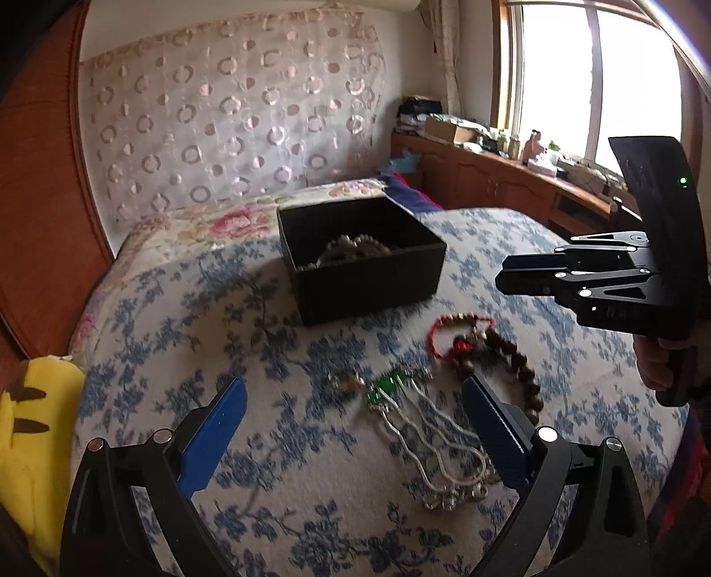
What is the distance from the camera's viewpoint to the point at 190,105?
1258 mm

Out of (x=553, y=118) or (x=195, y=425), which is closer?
(x=195, y=425)

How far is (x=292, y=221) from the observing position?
28.3 cm

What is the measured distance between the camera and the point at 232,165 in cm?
168.7

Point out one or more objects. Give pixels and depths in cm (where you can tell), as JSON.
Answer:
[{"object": "box", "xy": [360, 262], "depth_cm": 19.7}, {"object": "silver chain", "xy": [438, 448]}, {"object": "cloth", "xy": [276, 448], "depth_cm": 14.4}, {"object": "green stones", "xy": [385, 389], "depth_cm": 17.6}]

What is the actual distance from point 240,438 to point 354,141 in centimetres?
224.2

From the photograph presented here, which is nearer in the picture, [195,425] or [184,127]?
[195,425]

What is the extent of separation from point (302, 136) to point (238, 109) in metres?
0.551

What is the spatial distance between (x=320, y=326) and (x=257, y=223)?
97.2 cm

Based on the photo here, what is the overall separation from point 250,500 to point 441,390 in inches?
5.63

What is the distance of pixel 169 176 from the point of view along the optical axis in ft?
4.916

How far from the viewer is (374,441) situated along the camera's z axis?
0.150m

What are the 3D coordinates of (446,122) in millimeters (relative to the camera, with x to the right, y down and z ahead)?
(614, -1206, 1474)

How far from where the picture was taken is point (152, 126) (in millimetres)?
1206

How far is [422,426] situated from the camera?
0.157 m

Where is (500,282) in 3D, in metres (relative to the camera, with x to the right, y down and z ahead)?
(0.105, -0.014, 0.177)

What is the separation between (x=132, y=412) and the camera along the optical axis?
14.6 cm

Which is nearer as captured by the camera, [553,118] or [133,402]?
[133,402]
